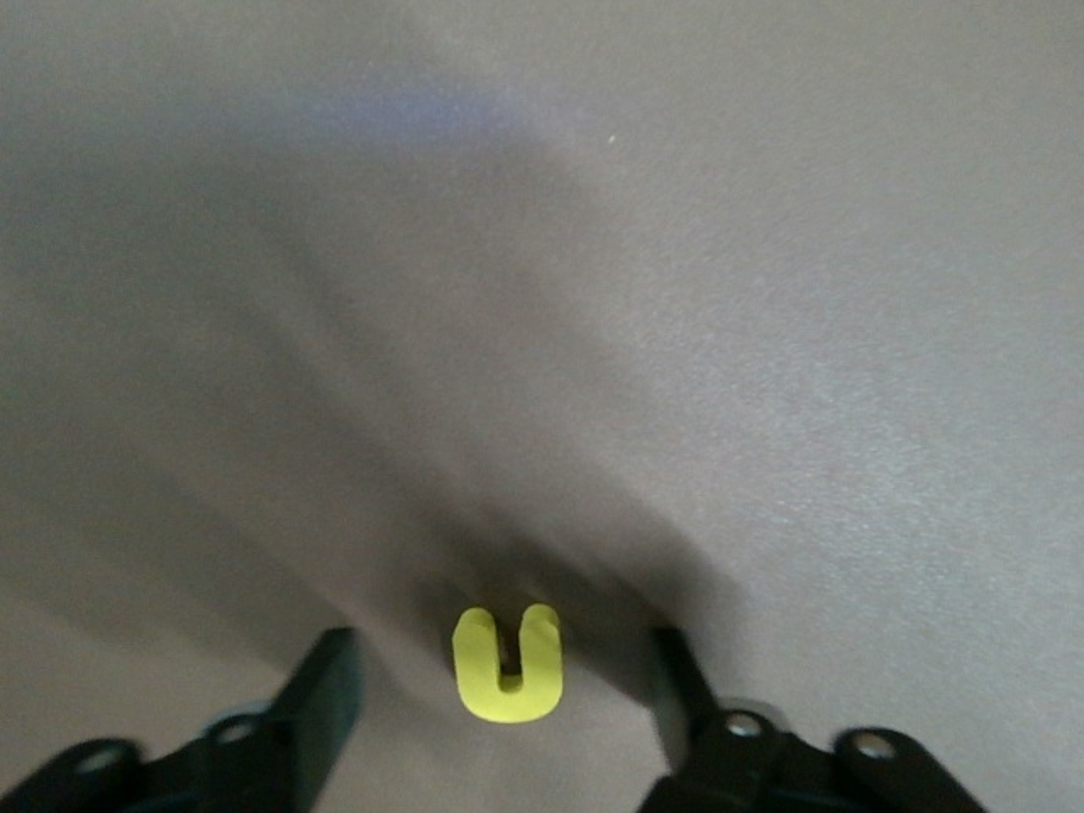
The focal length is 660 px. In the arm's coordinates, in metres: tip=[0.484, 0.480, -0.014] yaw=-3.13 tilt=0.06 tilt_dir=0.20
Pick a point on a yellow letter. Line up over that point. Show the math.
Yellow letter: at (508, 703)
Where the gripper would land: (502, 647)
Offset right in the image ≈ 0.003 m
Offset up in the image ≈ -0.003 m
Image right, in the arm's axes = (cos(yaw), sin(yaw)) = (cos(-3.13), sin(-3.13)) = (-1.000, -0.012)
Image up, in the arm's axes = (-sin(yaw), cos(yaw)) = (0.012, -1.000)
Move = offset right · image right + offset up · image up = 0.003 · (-1.000, -0.012) + (-0.003) · (0.012, -1.000) = (-0.003, 0.003) m
New position = tip + move = (0.484, 0.480) + (-0.003, 0.003) = (0.481, 0.483) m
Distance to move = √((-0.003)² + 0.003²) = 0.004 m
Already lined up (within 0.02 m)? 0.004 < 0.02, so yes
